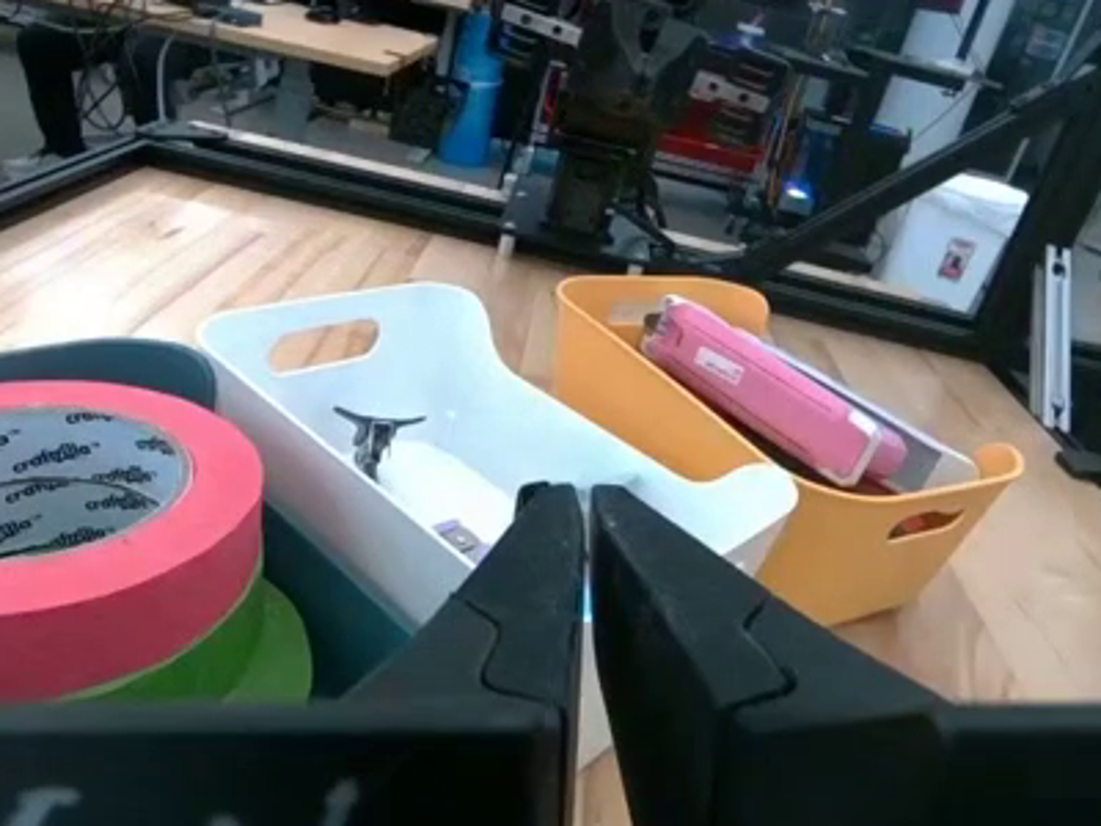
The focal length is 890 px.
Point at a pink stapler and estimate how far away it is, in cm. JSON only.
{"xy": [717, 359], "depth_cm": 43.9}
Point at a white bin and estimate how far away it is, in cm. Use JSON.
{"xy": [950, 229], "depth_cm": 343.9}
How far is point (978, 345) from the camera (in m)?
0.74
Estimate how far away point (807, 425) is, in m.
0.40
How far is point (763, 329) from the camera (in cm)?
51.2
